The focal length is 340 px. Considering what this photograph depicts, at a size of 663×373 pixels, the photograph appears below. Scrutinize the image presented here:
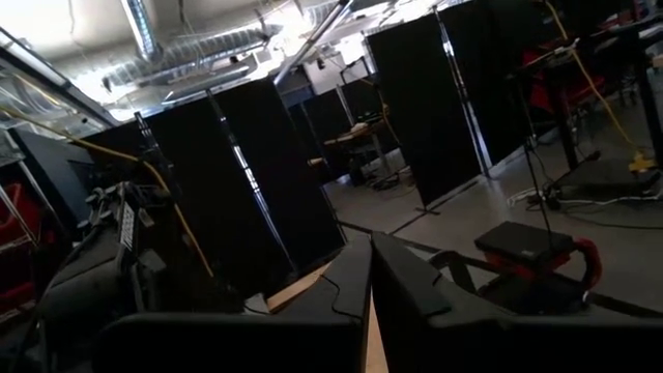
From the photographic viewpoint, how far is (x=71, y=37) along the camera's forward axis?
3113 millimetres

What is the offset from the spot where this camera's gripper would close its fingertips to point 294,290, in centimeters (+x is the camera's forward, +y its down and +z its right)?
(73.6, 23.8, -10.5)

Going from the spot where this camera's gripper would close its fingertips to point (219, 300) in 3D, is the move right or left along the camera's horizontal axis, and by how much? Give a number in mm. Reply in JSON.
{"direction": "left", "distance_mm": 231}

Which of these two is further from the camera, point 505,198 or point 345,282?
point 505,198

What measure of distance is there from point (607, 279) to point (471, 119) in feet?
6.942

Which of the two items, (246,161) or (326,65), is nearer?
(246,161)

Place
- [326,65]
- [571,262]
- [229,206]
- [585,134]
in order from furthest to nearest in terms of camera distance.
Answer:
[326,65] > [585,134] > [229,206] > [571,262]

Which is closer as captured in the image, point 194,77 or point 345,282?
point 345,282

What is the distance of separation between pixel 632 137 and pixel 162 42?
4.400m

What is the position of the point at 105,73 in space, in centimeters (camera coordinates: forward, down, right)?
(342.1, -116.6, -231.9)

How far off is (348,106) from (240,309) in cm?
448.8

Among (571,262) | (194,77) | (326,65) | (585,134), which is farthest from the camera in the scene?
(326,65)

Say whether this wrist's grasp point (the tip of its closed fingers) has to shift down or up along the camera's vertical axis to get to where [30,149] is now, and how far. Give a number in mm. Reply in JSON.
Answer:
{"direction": "up", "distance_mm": 113}

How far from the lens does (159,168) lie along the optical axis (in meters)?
1.302

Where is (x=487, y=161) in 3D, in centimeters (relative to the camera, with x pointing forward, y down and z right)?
(343.1, -26.8, 156.9)

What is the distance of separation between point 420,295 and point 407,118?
3.227 metres

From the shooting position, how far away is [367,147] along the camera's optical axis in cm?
503.9

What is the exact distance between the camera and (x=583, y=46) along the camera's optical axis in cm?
200.6

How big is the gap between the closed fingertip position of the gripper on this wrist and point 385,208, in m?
3.724

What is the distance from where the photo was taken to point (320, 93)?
16.260 ft

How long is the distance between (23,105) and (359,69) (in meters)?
3.760

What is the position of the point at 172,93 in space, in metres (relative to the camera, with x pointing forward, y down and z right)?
(4.106, -1.141, -1.950)

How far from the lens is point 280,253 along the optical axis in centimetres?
266.7

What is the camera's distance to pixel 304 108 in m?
4.918

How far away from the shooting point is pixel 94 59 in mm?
3371

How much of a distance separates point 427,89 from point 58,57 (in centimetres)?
356.8

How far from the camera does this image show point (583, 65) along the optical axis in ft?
6.683
